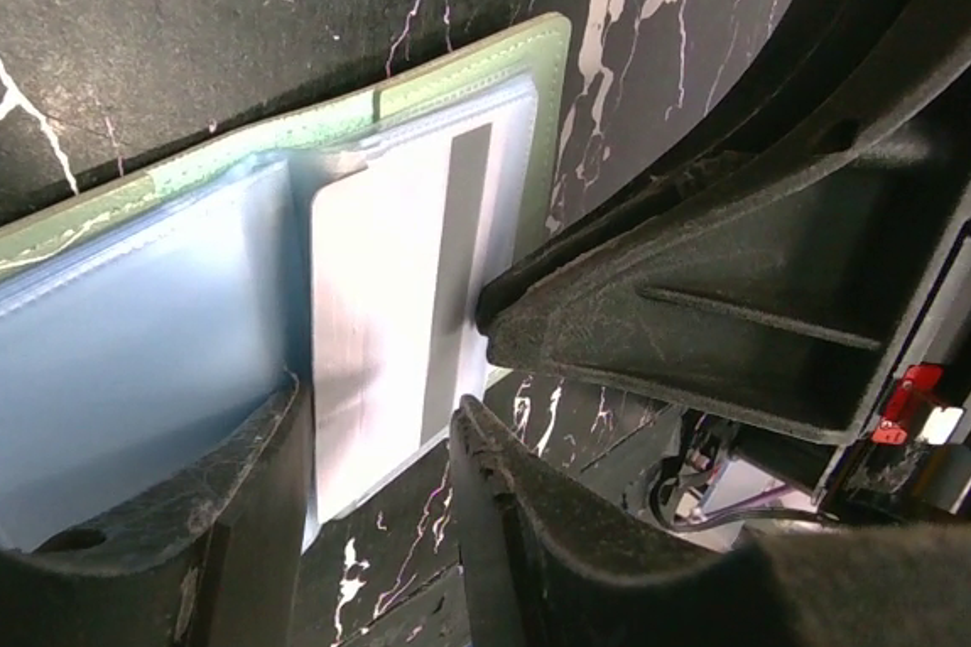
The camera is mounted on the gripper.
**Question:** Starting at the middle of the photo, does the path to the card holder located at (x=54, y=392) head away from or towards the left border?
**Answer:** Towards

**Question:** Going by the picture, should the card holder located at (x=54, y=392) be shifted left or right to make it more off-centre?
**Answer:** Left

